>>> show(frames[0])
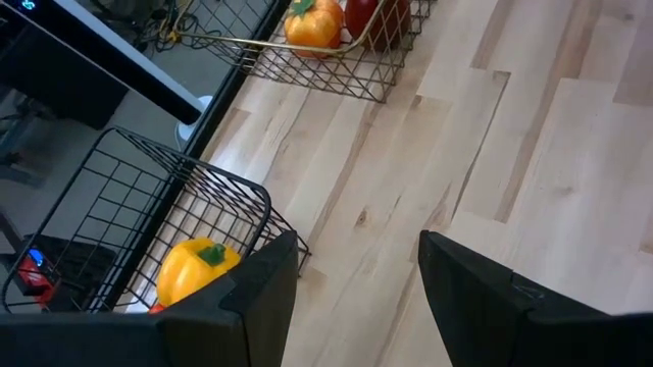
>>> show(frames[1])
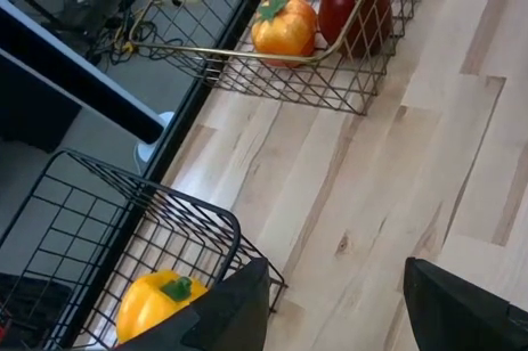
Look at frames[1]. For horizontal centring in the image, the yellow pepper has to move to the right.
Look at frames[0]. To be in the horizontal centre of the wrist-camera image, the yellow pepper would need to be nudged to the right.
